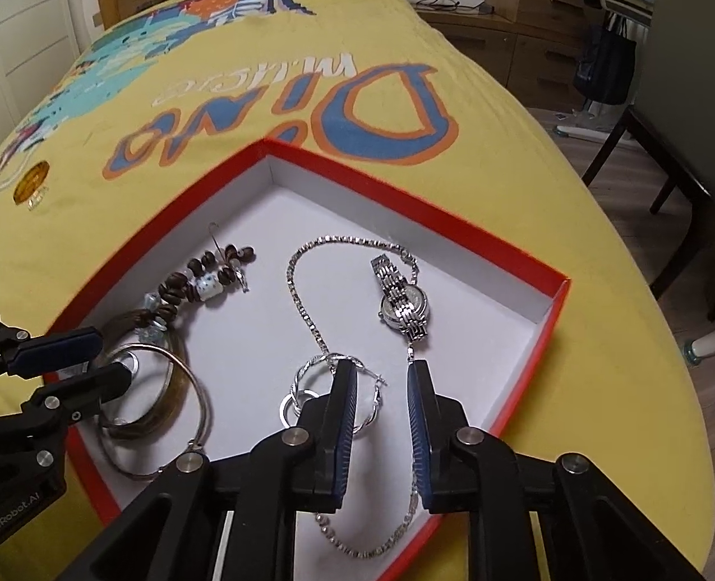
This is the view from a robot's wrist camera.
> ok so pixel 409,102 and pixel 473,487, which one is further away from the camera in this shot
pixel 409,102
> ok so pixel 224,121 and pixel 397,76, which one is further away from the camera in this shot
pixel 397,76
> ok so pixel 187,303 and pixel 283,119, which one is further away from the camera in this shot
pixel 283,119
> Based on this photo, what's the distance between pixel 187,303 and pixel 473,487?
17.5 centimetres
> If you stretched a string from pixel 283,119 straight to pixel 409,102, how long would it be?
12.2 centimetres
